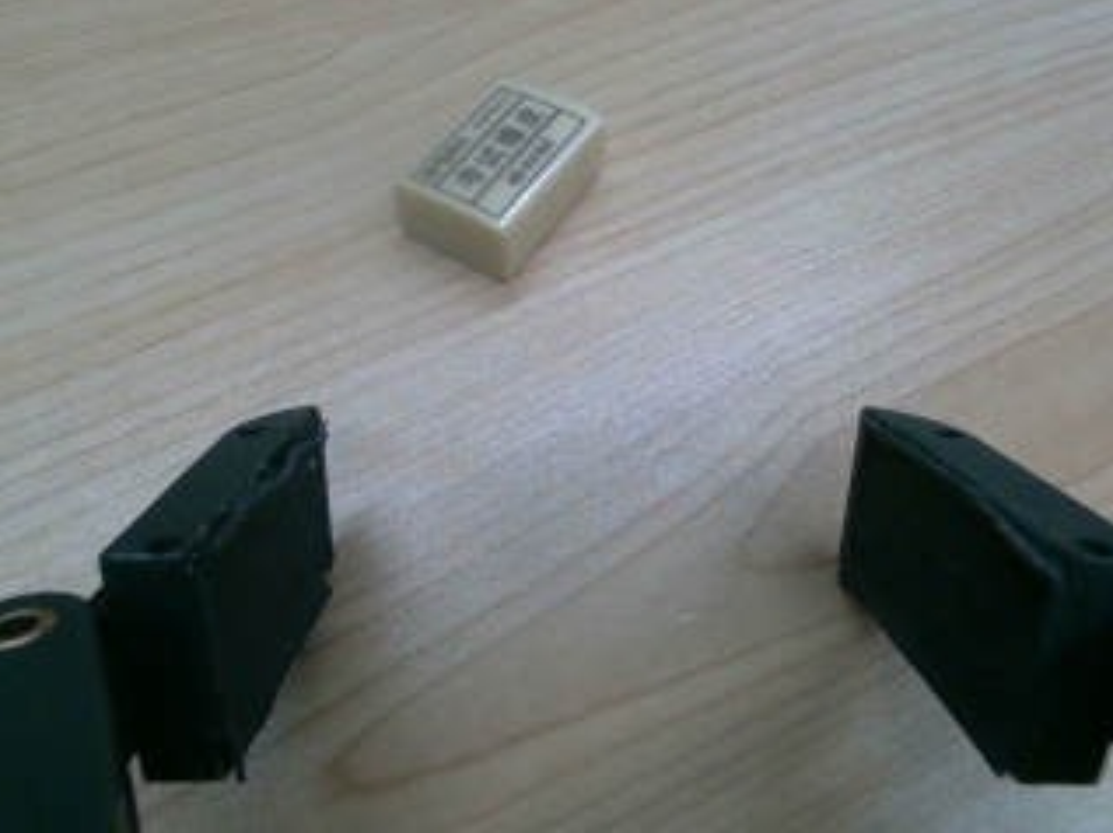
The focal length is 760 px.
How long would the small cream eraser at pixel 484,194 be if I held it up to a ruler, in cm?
3.4
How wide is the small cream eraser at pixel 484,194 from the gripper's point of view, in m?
0.023
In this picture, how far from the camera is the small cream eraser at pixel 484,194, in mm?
121
